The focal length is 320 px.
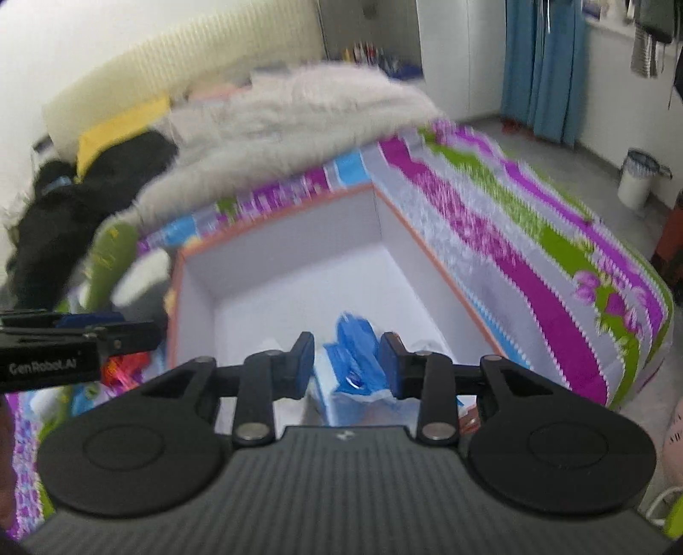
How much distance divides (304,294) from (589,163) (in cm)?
211.1

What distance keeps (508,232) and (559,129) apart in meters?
1.784

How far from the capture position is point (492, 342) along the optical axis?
0.798ft

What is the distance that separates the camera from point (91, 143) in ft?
4.155

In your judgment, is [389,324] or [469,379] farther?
[389,324]

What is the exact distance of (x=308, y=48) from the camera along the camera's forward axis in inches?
62.47

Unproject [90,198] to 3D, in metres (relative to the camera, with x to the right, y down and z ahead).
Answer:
(-0.639, -0.168, 0.592)

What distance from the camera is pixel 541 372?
0.316m

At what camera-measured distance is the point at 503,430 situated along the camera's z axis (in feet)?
0.187

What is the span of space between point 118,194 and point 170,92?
49.00 inches

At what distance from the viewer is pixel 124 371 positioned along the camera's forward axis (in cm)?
40.1

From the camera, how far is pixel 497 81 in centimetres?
177.0

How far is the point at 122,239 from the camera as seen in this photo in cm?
42.3

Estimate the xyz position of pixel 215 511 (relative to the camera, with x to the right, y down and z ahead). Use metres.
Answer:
(-0.021, 0.041, 0.037)

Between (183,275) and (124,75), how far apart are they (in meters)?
1.749

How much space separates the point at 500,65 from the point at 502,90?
0.655ft

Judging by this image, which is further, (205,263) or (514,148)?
(514,148)

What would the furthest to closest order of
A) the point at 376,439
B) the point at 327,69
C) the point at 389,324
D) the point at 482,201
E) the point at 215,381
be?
the point at 327,69 → the point at 482,201 → the point at 389,324 → the point at 215,381 → the point at 376,439

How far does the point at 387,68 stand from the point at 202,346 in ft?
5.756

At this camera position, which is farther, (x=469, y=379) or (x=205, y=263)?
(x=205, y=263)

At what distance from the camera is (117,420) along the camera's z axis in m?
0.054

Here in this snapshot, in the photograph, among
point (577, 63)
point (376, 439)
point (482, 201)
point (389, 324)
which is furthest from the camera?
point (577, 63)

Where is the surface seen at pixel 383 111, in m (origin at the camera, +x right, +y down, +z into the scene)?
(0.110, -0.447, 0.837)
